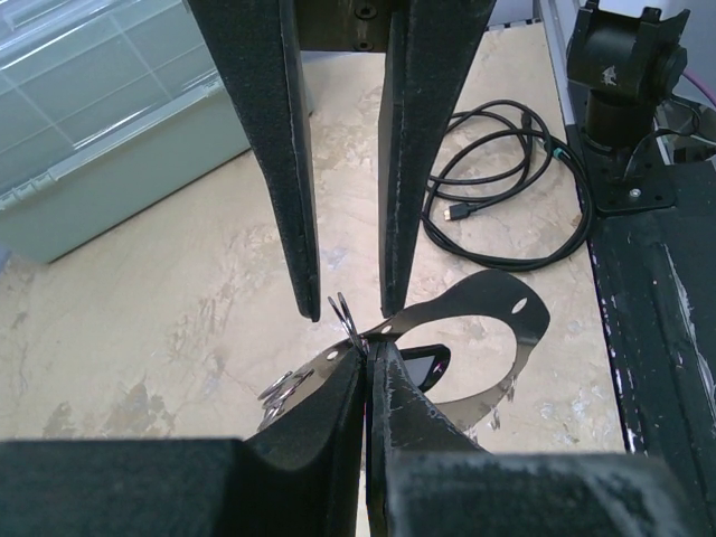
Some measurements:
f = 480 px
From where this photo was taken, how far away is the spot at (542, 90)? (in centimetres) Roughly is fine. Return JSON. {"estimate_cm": 55}
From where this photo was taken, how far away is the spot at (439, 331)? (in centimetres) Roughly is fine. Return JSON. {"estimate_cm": 43}
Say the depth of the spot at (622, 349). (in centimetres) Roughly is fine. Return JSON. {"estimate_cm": 37}
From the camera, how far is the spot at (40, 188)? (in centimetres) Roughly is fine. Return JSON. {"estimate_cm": 53}
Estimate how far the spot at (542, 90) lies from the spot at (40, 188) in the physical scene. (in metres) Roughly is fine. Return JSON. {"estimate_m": 0.56}
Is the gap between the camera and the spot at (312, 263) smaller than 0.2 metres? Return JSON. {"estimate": true}
